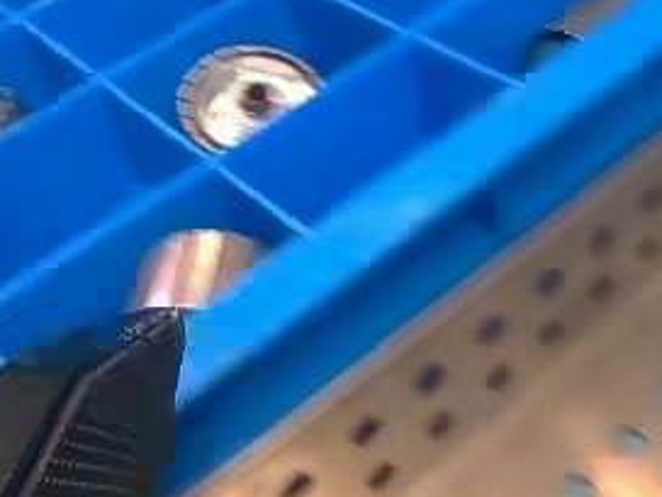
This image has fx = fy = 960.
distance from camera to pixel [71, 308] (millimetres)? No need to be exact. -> 199 mm
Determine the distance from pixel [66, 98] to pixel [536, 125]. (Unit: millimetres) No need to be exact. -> 120 mm
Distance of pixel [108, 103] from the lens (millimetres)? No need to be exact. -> 239 mm
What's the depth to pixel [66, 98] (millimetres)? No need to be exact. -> 235 mm
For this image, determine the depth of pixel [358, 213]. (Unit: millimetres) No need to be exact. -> 162 mm
